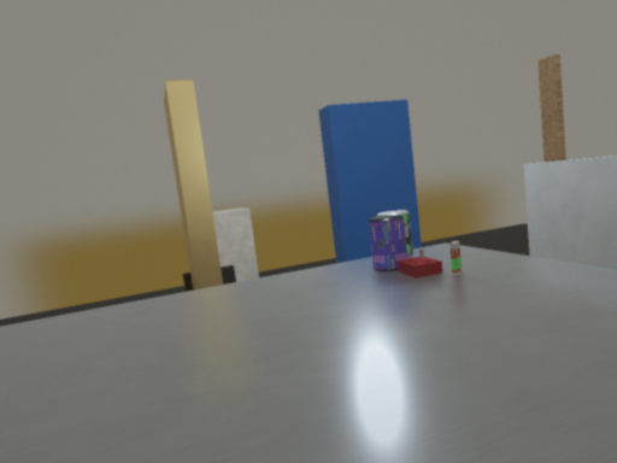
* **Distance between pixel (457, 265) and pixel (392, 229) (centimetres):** 15
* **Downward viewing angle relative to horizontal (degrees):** 7
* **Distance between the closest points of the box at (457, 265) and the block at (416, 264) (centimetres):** 3
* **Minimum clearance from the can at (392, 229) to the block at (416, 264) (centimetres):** 1
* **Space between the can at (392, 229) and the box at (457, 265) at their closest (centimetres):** 12
